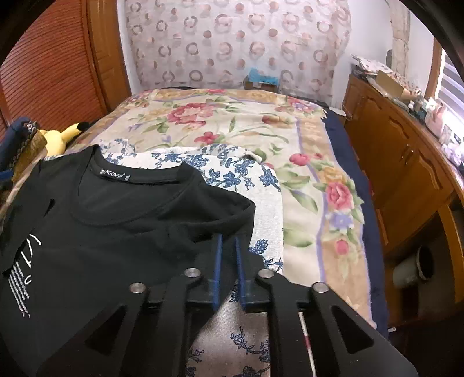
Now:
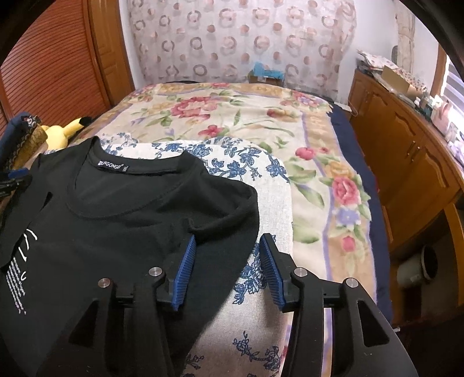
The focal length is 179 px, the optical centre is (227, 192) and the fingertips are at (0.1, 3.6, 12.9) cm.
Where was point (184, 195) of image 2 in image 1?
[183, 204]
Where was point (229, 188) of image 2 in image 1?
[225, 199]
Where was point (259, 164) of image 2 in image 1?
[252, 174]
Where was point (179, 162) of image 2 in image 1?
[179, 173]
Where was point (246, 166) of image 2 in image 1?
[241, 176]
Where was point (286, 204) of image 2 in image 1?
[277, 211]
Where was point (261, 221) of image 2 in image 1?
[254, 227]
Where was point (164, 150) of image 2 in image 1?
[164, 160]
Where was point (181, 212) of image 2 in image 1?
[180, 220]
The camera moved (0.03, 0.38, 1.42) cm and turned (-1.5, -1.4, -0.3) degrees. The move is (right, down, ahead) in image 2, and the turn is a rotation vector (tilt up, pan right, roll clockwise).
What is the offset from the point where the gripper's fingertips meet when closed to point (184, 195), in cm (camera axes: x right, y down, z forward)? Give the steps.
In image 1: (183, 204)
Lens distortion: small
With the camera's turn undone = (183, 204) rotated by (1.5, 1.4, 0.3) degrees = (188, 199)
Shift in x = 188 - 184 = 4 px, too small to triangulate
Depth ≈ 14.1 cm
Right of the camera = (x - centre x) · depth / focal length = (184 - 227) · 14.1 / 179 = -3.4 cm
Down from the camera = (y - centre y) · depth / focal length = (195 - 192) · 14.1 / 179 = 0.2 cm
From the fingertips = (right, down, depth) - fingertips = (-3.4, 0.2, 14.1) - (0.1, 3.6, 12.9) = (-3.5, -3.4, 1.2) cm
Is that point where the fingertips would close? no
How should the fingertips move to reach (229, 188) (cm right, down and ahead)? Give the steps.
In image 1: (225, 199)
Lens distortion: small
With the camera's turn undone = (225, 199) rotated by (1.5, 1.4, 0.3) degrees = (229, 194)
Shift in y = 194 - 188 = 6 px, too small to triangulate
Depth ≈ 14.4 cm
Right of the camera = (x - centre x) · depth / focal length = (229 - 227) · 14.4 / 179 = 0.2 cm
Down from the camera = (y - centre y) · depth / focal length = (188 - 192) · 14.4 / 179 = -0.3 cm
From the fingertips = (right, down, depth) - fingertips = (0.2, -0.3, 14.4) - (0.1, 3.6, 12.9) = (0.1, -3.9, 1.5) cm
Is that point where the fingertips would close? no
